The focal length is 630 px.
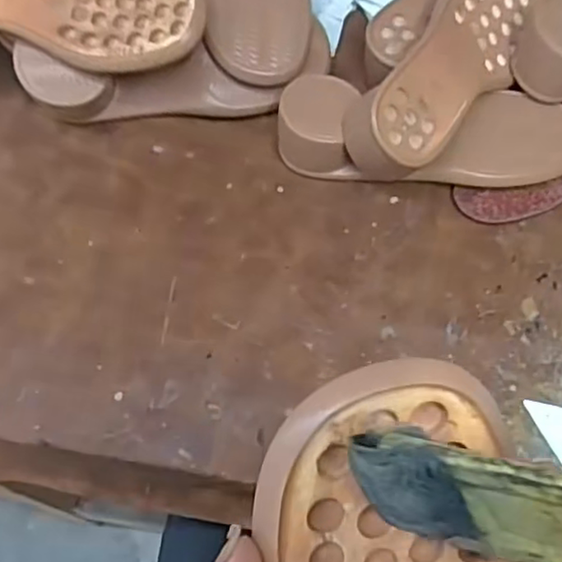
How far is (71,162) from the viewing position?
571 mm

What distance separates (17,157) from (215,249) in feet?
0.62

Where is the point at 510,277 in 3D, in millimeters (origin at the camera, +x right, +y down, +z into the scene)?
(177, -3, 471)

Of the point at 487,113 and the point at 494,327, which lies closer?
the point at 494,327

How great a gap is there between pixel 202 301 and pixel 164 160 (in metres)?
0.13

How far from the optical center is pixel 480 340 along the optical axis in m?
0.45

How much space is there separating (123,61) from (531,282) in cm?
34.8

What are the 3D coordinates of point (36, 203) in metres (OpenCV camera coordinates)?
(-0.186, -0.057, 0.552)

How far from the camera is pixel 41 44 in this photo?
20.79 inches

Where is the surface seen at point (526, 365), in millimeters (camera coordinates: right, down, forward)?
(179, 62, 438)

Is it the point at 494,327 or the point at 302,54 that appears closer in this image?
the point at 494,327

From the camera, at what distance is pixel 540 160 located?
62.2cm

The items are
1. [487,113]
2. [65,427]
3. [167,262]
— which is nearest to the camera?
[65,427]

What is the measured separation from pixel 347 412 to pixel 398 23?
0.45 m

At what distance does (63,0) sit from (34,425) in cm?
31.6

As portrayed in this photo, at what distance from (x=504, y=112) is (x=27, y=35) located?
456 mm

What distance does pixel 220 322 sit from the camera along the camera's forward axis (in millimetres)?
487

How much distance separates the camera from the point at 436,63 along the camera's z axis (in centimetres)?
48.6

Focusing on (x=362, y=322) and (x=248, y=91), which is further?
(x=248, y=91)

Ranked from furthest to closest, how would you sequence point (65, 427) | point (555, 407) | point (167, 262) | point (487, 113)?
point (487, 113) > point (167, 262) > point (65, 427) > point (555, 407)

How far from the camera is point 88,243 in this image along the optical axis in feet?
1.74

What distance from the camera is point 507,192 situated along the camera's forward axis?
502 mm

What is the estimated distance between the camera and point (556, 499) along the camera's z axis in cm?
13.8
